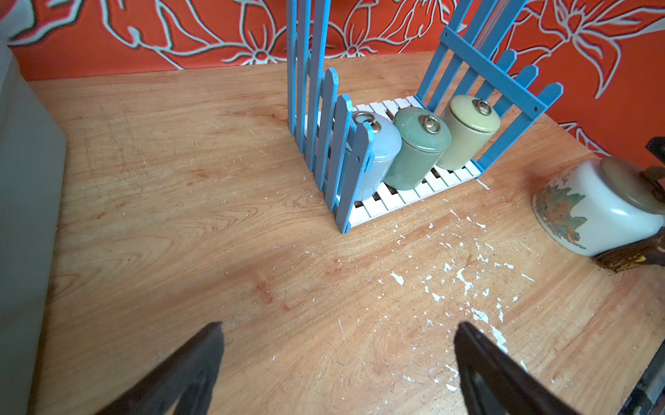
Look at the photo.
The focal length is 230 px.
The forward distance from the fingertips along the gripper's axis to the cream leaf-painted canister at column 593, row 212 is 0.229m.
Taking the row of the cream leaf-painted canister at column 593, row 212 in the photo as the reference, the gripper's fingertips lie below it.
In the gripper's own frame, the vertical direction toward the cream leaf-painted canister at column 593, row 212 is down.
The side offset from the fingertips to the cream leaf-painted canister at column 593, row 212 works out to 0.371m right.
